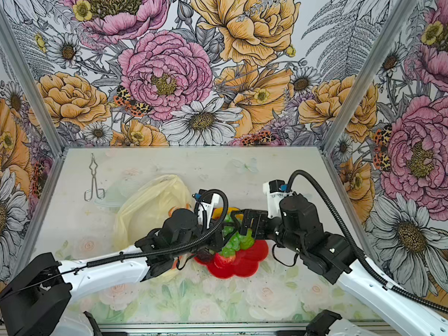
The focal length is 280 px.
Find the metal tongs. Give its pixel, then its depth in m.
(93, 166), 1.179 m
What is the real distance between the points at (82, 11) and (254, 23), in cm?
53.0
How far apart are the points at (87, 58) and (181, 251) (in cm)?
73.5
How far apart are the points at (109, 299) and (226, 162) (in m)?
0.69
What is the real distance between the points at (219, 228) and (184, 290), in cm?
30.3
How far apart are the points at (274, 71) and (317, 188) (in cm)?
64.1
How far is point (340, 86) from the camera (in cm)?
106.1
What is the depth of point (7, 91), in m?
0.91
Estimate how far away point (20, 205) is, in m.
0.99
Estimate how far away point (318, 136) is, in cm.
124.6
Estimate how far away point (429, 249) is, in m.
0.77
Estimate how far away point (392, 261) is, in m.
0.90
